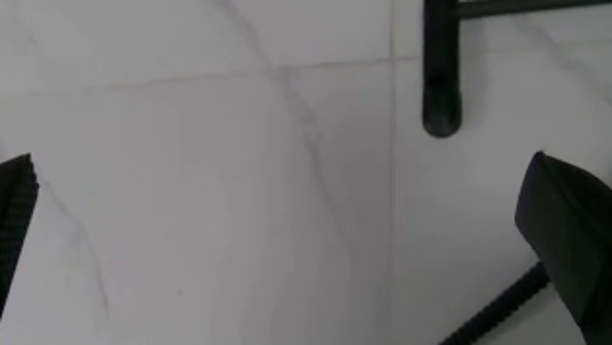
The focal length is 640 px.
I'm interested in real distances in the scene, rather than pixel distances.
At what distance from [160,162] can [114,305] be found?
18.6cm

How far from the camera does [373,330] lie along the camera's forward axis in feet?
2.235

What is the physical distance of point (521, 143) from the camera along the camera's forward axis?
67.9 centimetres

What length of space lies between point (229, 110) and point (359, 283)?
0.259 m

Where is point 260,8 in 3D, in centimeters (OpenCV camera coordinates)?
(-5.9, -20.2, 78.9)

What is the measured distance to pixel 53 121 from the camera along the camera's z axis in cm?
83.4

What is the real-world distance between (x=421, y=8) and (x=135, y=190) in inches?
15.83

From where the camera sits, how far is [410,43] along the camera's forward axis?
73.1 cm

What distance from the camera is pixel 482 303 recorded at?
661mm

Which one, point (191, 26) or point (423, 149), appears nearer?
point (423, 149)

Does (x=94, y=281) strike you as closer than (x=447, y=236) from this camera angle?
No

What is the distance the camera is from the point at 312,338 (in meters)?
0.695

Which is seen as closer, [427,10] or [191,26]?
[427,10]

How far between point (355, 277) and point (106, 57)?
0.442m

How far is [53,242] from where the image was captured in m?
0.798

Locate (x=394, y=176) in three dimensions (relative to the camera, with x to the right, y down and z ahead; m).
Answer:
(0.093, 0.005, 0.706)

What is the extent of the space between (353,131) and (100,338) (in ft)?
1.304

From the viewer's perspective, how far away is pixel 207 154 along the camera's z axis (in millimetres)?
768

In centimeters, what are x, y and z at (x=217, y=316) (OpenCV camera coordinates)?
(-10.4, 16.8, 72.6)

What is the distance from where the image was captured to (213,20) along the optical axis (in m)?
0.803

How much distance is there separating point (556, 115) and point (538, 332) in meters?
0.217
